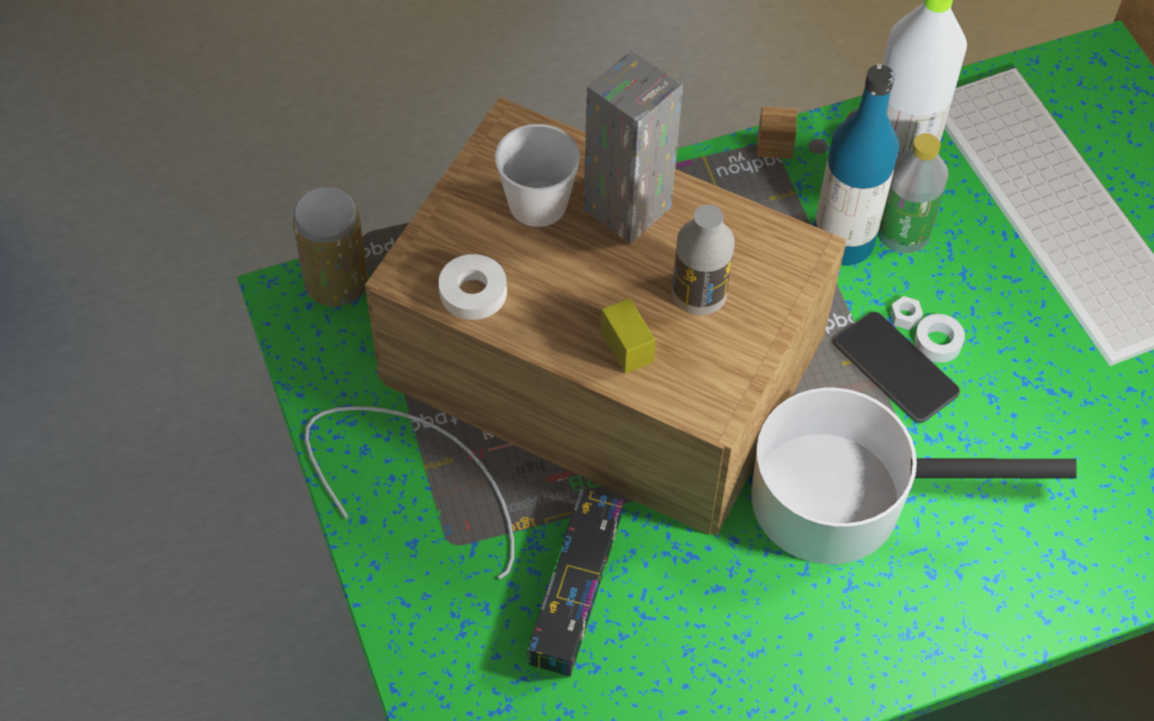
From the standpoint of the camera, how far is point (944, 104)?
7.046 ft

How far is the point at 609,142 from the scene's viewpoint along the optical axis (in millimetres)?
1890

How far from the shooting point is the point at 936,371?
213.1cm

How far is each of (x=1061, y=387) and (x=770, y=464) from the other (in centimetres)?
36.0

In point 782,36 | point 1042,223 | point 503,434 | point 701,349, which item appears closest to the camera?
point 701,349

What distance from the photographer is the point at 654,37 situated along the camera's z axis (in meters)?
3.342

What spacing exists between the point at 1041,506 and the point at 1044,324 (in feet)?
0.808

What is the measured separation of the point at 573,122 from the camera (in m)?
3.232

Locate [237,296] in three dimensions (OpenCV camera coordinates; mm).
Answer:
(-557, -106, 3024)

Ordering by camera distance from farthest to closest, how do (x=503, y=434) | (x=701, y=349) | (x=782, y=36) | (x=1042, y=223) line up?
(x=782, y=36), (x=1042, y=223), (x=503, y=434), (x=701, y=349)

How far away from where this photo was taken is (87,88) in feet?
10.690

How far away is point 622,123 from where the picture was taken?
1.847 m

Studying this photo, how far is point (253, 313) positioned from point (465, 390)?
30.7cm

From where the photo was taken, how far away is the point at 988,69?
7.852 feet

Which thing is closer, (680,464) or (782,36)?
(680,464)

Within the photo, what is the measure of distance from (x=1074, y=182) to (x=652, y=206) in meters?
0.610

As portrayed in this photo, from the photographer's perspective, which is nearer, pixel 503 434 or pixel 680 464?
pixel 680 464

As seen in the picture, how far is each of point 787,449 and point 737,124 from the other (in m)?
1.266

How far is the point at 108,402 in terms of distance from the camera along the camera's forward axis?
2911 mm

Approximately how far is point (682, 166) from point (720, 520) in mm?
513

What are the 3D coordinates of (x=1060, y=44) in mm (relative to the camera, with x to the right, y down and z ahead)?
(635, -415, 2419)

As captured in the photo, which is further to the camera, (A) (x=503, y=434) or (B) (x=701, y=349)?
(A) (x=503, y=434)

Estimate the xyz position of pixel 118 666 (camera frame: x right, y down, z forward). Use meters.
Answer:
(-0.665, 0.444, 2.671)
